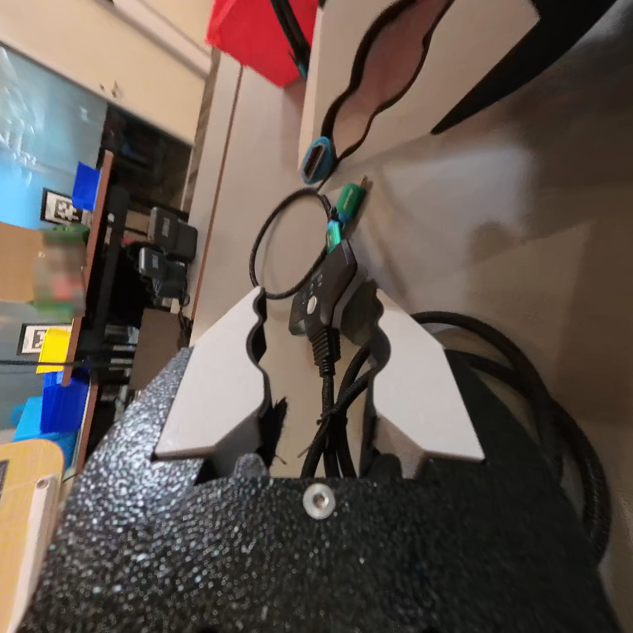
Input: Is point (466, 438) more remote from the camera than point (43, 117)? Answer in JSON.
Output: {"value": false}
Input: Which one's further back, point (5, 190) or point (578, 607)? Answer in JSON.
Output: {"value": "point (5, 190)"}
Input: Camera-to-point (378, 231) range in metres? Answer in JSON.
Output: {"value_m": 0.214}
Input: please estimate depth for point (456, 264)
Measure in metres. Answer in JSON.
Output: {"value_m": 0.166}
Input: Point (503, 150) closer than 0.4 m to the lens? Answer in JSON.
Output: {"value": true}
